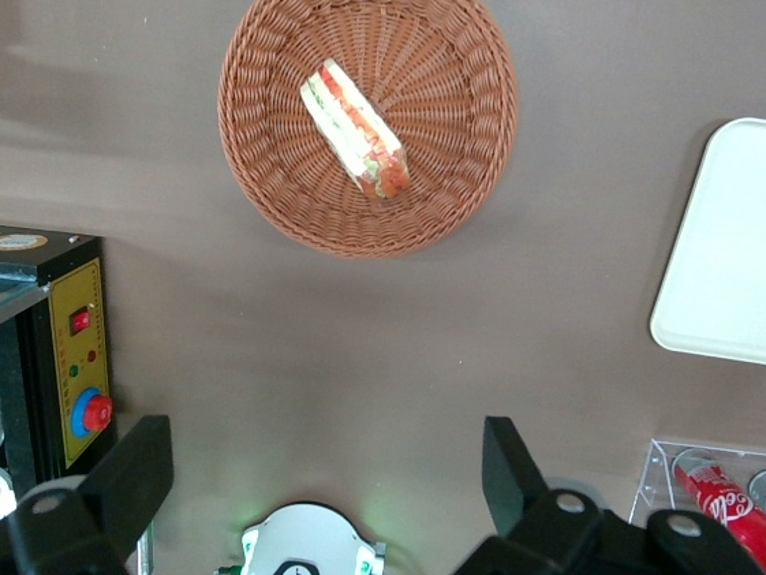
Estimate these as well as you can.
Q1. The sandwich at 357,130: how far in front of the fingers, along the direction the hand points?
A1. roughly 33.4 cm

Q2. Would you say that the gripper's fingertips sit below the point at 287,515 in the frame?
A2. no

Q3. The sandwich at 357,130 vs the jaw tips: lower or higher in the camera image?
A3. higher

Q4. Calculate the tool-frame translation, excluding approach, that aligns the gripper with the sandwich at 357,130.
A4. right 0.2 cm, up 11.0 cm

